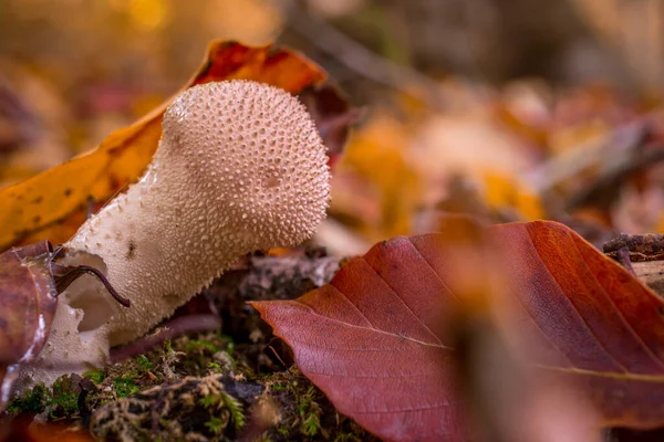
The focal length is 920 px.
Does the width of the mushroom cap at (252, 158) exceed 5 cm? No
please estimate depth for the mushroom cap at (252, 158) ~14.4 cm
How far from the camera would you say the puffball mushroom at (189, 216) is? ~15.2 cm
